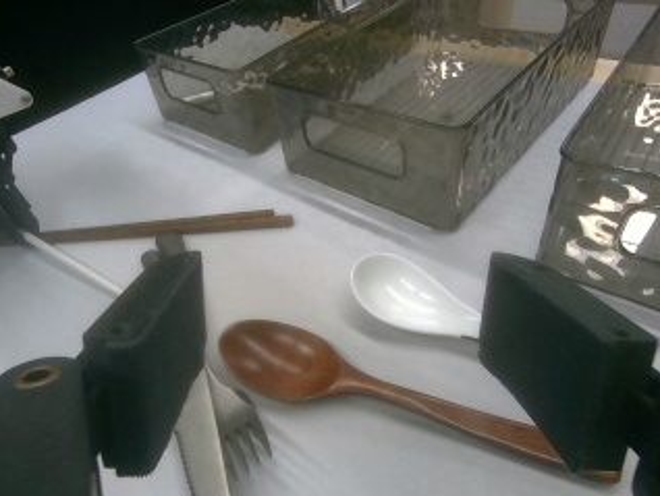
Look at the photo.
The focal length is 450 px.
**Question:** If the brown spoon at (x=299, y=364) should be pushed toward the white spoon at (x=403, y=297), do the fingers go on its left or right side in the camera image? Answer in JSON.
**Answer:** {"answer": "left"}

**Question:** If a crop box centered on the brown spoon at (x=299, y=364) were slid until it was centered on the white spoon at (x=403, y=297), would it slide left or right? Answer in JSON.
**Answer:** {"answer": "right"}

